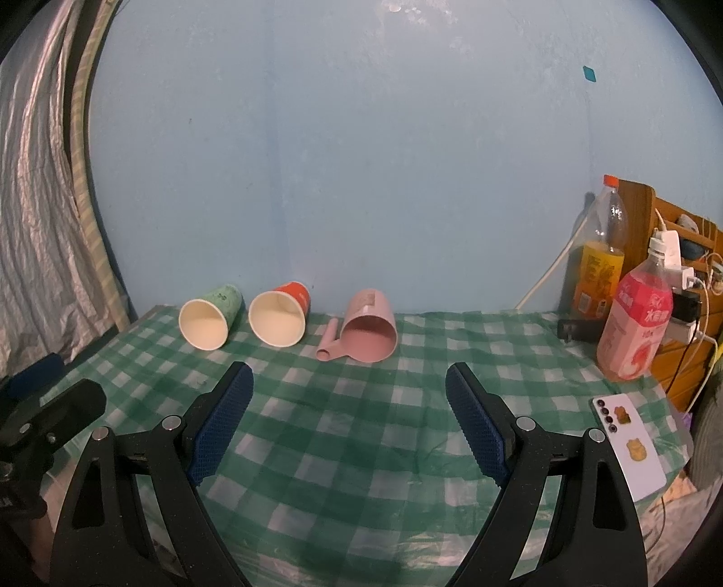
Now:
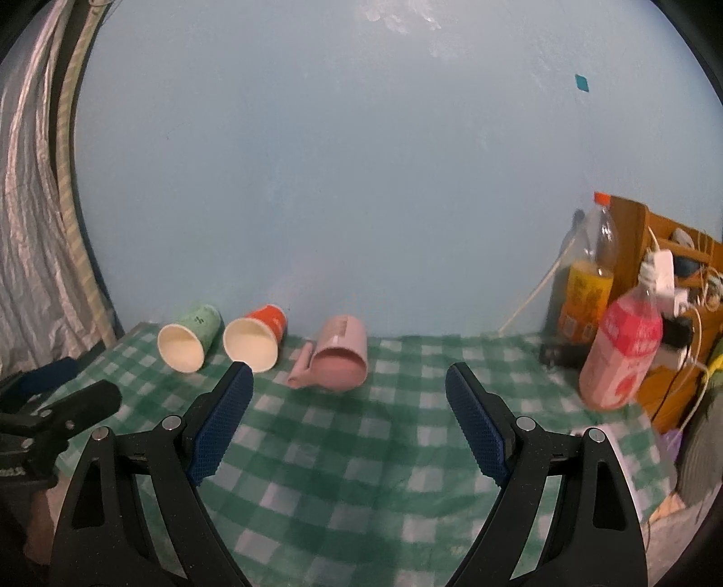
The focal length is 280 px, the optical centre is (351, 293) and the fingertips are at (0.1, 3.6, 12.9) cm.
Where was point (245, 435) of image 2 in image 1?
[274, 408]
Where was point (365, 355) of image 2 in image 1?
[394, 326]
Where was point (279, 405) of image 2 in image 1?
[308, 377]
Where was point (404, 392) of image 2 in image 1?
[432, 363]
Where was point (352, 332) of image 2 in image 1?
[380, 304]
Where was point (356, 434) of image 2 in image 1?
[389, 402]
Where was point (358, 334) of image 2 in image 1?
[386, 307]
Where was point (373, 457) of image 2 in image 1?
[408, 424]
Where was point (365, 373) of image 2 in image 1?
[394, 344]
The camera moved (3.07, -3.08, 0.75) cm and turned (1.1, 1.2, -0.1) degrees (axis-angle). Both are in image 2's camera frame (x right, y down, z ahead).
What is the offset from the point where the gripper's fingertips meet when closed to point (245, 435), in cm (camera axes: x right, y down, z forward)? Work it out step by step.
In image 1: (274, 408)
Lens distortion: too large to triangulate
Depth ~ 28.4 cm
Right of the camera ~ -12.5 cm
Down from the camera ~ 16.9 cm
From the fingertips = (right, down, depth) - fingertips = (-12.5, 16.9, 28.4) - (0.1, 3.6, 12.9) = (-12.6, 13.3, 15.5) cm
Between the fingers? no
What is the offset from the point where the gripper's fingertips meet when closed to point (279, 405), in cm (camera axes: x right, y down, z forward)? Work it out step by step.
In image 1: (308, 377)
Lens distortion: too large to triangulate
Depth ~ 33.3 cm
Right of the camera ~ -9.3 cm
Down from the camera ~ 14.5 cm
From the fingertips = (right, down, depth) - fingertips = (-9.3, 14.5, 33.3) - (0.1, 3.6, 12.9) = (-9.4, 10.9, 20.4) cm
Between the fingers? no
